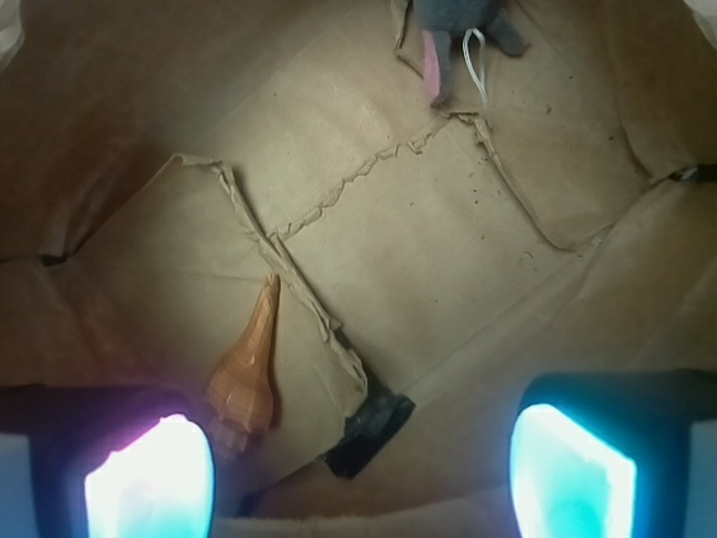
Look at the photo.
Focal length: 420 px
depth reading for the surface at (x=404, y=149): 19.7 cm
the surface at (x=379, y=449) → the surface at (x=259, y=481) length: 6.0 cm
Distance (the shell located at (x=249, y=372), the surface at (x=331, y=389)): 3.9 cm
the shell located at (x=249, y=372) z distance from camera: 18.9 cm
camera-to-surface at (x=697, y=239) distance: 17.5 cm
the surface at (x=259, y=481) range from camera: 19.9 cm
